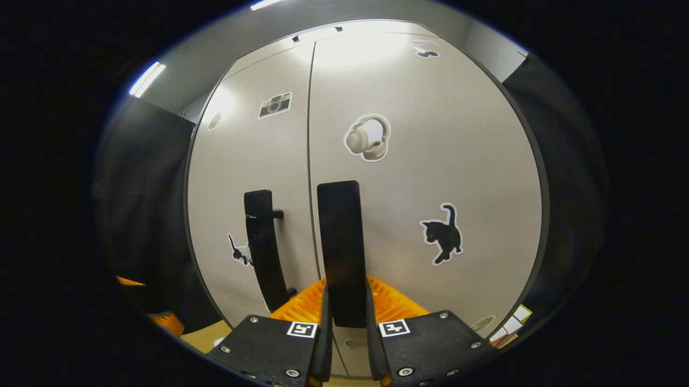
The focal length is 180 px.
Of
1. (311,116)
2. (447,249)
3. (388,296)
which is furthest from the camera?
(311,116)

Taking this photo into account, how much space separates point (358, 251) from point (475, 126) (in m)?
0.178

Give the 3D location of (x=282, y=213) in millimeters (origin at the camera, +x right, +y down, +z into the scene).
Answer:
(-63, 18, 162)

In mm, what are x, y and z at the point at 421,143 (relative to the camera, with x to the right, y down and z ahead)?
(69, -57, 140)

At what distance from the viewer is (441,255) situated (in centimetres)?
12.8

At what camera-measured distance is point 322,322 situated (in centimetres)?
7.4

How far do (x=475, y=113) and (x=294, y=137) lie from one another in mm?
203

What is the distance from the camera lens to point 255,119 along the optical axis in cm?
18.4

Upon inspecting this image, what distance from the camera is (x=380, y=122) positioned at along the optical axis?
0.150 meters

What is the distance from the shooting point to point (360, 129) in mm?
154

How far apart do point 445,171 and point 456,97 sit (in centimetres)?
10.9

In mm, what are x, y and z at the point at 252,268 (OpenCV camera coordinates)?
(-112, 96, 168)

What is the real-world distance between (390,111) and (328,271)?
0.172 metres

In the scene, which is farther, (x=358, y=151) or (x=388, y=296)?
(x=358, y=151)

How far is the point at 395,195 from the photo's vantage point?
142 millimetres

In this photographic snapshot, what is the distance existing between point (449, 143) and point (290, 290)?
0.229m

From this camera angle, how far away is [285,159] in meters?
0.167

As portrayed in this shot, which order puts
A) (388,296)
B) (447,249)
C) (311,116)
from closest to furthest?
(388,296) < (447,249) < (311,116)

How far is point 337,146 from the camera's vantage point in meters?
0.157

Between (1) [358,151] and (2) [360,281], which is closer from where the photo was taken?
(2) [360,281]

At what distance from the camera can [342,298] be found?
0.110 m

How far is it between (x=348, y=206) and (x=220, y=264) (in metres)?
0.217

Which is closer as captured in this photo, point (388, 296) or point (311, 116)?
point (388, 296)
